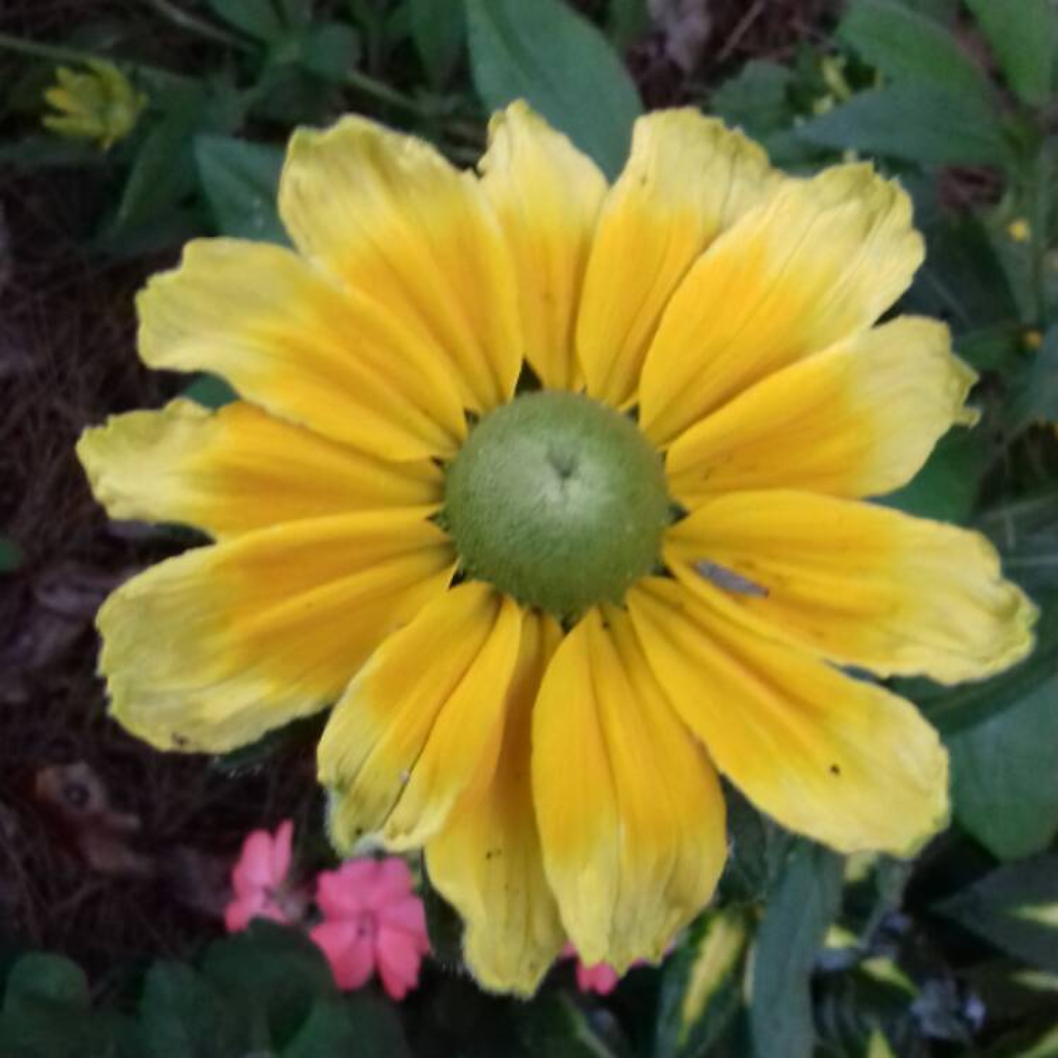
From the lens, the green leaf at 913,127 is about 0.291 m away.
From the lens, the yellow flower at 559,519 is about 0.220 m away.
From the lens, point 206,495 is about 0.220 m away.
From the lens, the yellow petal at 505,847 is about 0.226 m away.
From the lens, the flower disc floret is about 0.220 m away.
From the lens, the pink flower at 371,924 is about 0.353 m away.
Relative to the camera, point 869,597 sits at a depth of 0.224 m.
From the viewpoint of this photo, point 563,529 is 0.221 m away.
